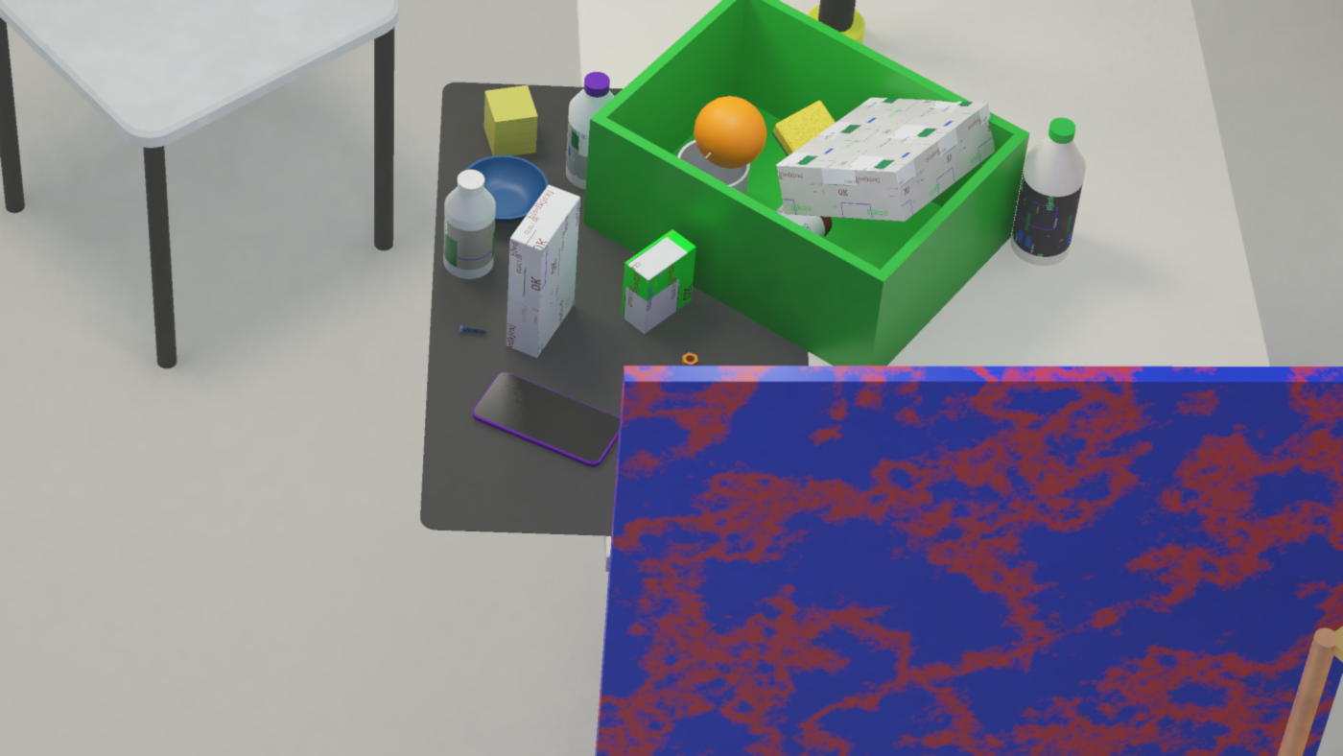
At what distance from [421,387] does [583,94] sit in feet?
3.309

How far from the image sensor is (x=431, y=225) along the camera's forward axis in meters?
5.386

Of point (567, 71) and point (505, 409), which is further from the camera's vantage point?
point (567, 71)

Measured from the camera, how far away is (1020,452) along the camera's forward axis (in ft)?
11.952

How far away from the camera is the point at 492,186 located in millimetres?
4326

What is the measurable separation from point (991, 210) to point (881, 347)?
0.732 feet

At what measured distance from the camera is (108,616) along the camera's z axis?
4.873 meters

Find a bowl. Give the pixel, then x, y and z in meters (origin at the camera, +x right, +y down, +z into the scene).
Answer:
(511, 185), at (-0.187, -0.225, 4.328)

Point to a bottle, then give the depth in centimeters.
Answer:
(469, 227), 416.8 centimeters

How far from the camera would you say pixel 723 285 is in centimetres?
420.8

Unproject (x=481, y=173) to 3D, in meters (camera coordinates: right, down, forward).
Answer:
(-0.222, -0.239, 4.321)

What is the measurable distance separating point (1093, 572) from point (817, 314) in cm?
51.3

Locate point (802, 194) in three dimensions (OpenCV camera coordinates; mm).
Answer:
(146, -205, 4127)

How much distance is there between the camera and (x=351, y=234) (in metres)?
5.365

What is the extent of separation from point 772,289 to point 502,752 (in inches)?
35.58

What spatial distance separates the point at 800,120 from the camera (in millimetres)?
4266

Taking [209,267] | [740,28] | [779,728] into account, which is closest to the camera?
[779,728]

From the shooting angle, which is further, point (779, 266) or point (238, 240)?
point (238, 240)

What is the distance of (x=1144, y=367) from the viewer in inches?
141.18
